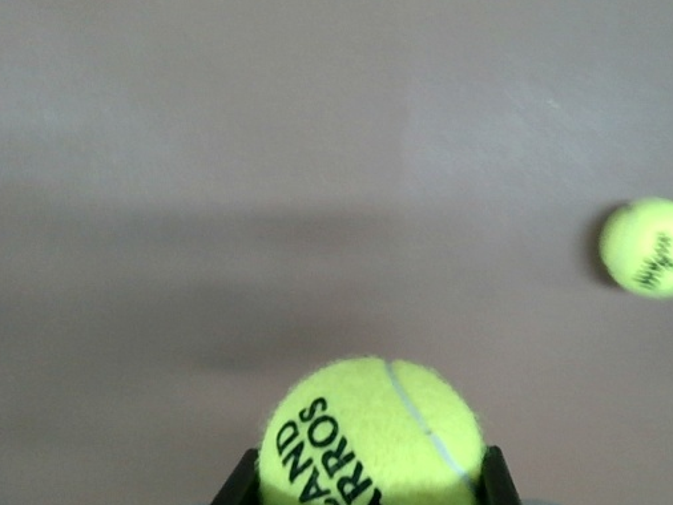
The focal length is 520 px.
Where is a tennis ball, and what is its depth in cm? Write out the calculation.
Location: (373, 448)
Opposite edges: (260, 477), (479, 477)
Size in the image = 479 − 260 = 219 px
True size ≈ 5.7 cm
Depth = focal length × true size ÷ size in the image = 520 × 5.7 ÷ 219 = 13.5 cm
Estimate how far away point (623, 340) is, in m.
0.41
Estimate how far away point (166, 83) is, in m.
0.39
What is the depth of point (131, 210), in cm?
41.1
